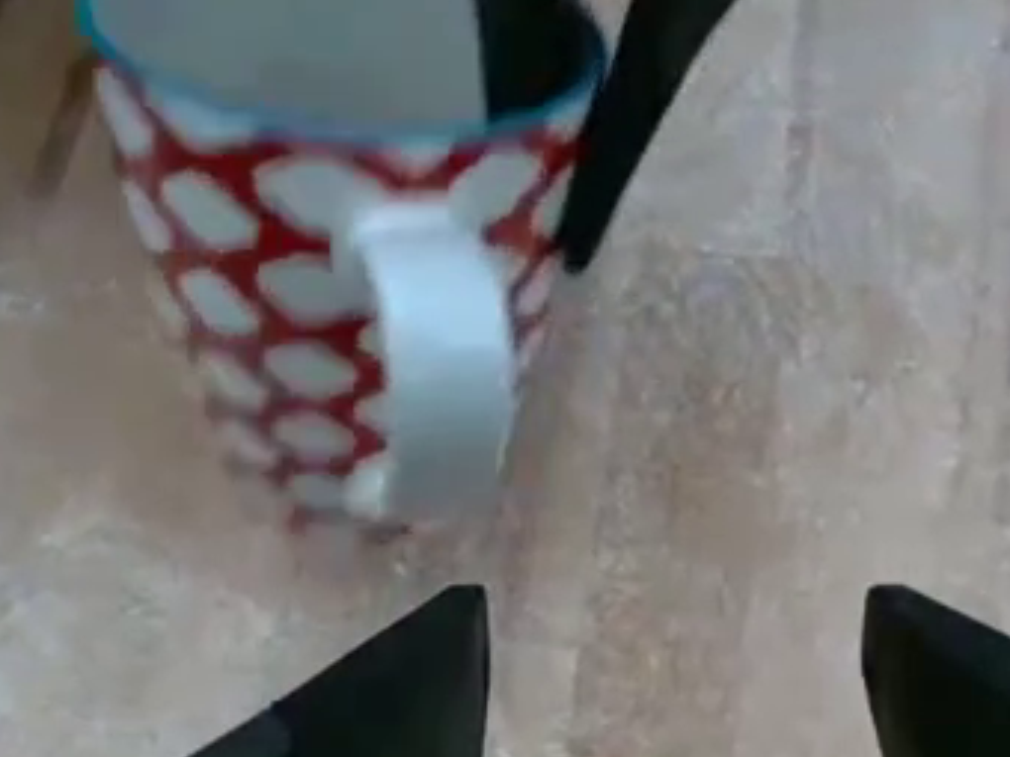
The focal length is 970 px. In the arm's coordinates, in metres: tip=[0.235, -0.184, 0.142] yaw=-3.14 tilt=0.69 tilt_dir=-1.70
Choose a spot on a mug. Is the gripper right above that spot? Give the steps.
Mug: pixel (340, 244)
Where the gripper would land: (580, 718)
Offset right in the image ≈ -0.046 m
Offset up in the image ≈ 0.056 m
Image right, in the arm's axes = (cos(yaw), sin(yaw)) = (cos(-3.14), sin(-3.14)) = (-1.000, -0.002)
Image up, in the arm's axes = (-sin(yaw), cos(yaw)) = (0.002, -1.000)
Move = offset right × image right + offset up × image up = -0.046 × (-1.000, -0.002) + 0.056 × (0.002, -1.000) = (0.046, -0.056) m
Goal = tip + move = (0.235, -0.184) + (0.046, -0.056) = (0.281, -0.240) m
Distance to move = √(0.046² + (-0.056)²) = 0.072 m
Lined up (within 0.02 m)? 0.072 ≥ 0.02, so no
